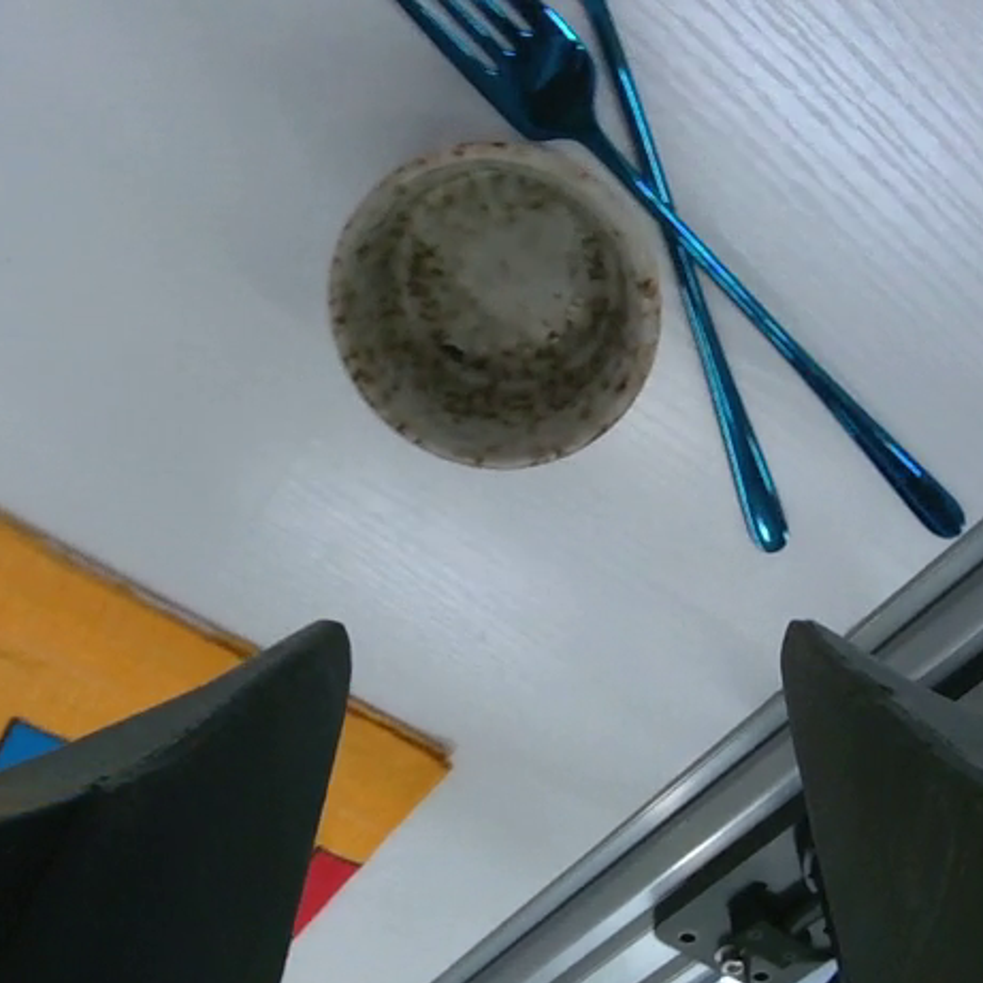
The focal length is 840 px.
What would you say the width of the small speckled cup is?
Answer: 2.8 inches
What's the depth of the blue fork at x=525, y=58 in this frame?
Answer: 7.3 inches
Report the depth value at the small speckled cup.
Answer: 8.3 inches
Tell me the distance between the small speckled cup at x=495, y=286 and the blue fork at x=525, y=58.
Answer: 2.0 inches
